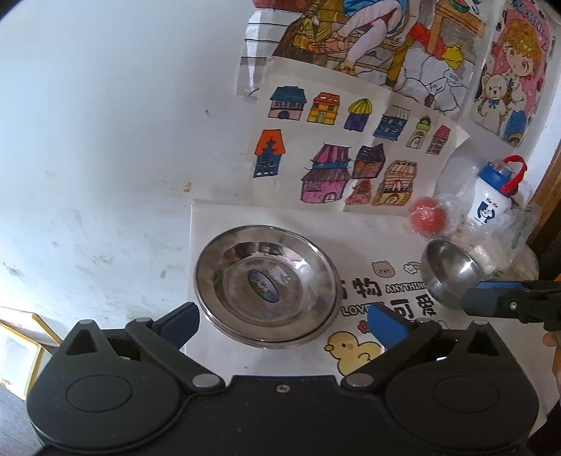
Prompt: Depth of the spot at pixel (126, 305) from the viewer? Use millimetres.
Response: approx. 558 mm

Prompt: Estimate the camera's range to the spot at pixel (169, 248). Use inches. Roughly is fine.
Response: approx. 18 in

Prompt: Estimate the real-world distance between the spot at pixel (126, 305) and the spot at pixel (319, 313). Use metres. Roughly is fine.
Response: approx. 0.53 m

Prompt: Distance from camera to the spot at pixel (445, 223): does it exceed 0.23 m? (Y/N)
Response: Y

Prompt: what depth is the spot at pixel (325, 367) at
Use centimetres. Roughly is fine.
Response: approx. 25 cm

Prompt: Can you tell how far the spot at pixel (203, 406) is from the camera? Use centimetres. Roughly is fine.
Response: approx. 5 cm

